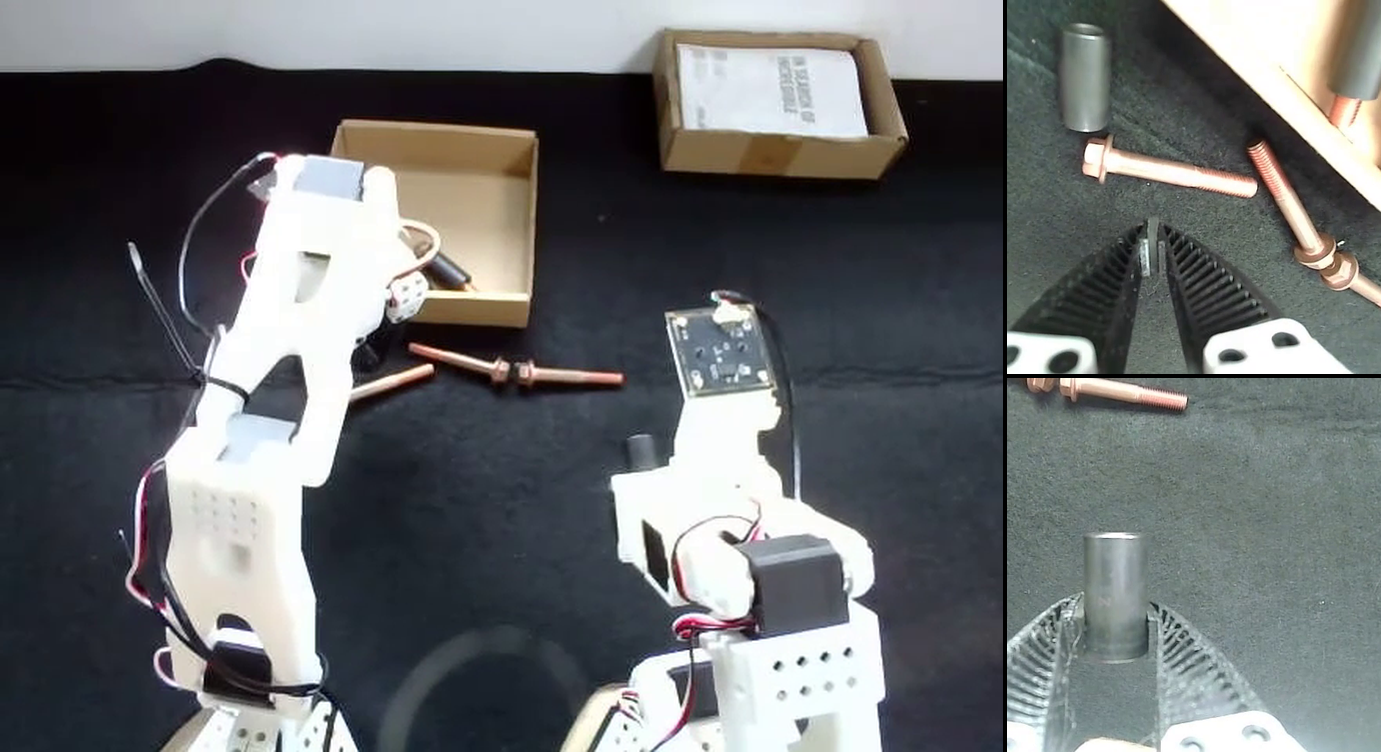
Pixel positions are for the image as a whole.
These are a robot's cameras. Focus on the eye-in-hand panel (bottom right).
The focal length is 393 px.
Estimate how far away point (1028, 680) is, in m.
0.090
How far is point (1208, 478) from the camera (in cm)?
23.8
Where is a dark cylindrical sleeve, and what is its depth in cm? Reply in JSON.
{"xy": [1114, 571], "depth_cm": 11.2}
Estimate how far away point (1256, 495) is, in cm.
23.7
